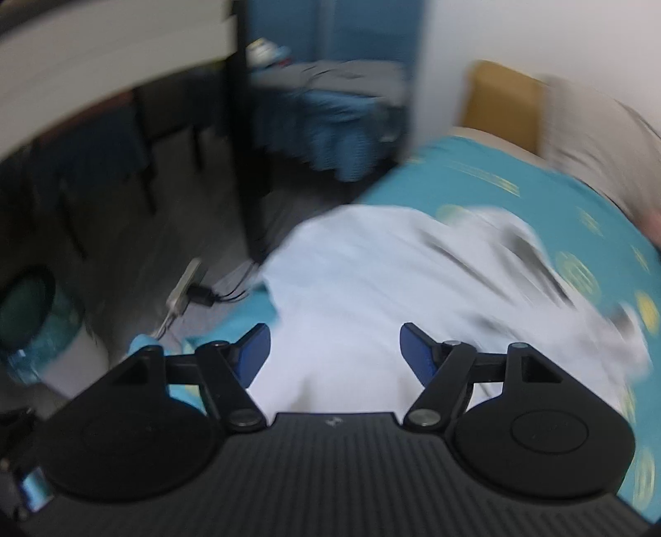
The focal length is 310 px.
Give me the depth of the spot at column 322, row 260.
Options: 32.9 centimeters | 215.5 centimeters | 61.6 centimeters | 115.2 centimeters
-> 32.9 centimeters
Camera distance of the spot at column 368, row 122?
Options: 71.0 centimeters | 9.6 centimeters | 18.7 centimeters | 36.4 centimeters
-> 71.0 centimeters
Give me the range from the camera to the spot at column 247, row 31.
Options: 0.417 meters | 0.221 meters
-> 0.417 meters
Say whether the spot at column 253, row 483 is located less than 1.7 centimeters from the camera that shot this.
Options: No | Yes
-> No
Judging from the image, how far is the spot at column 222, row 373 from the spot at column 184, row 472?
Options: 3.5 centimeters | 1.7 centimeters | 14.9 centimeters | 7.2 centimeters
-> 3.5 centimeters
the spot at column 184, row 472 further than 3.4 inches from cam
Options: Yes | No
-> No
